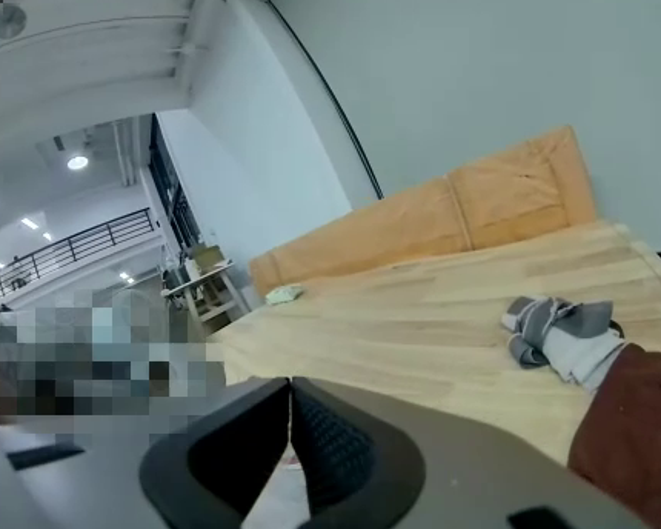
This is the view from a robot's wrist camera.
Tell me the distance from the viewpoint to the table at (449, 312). 17.6 inches.
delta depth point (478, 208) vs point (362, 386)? 14.0 inches.
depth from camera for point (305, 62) 43.2 inches.
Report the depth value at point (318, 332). 23.9 inches.
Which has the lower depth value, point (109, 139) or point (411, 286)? Point (411, 286).
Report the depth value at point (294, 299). 42.4 inches.
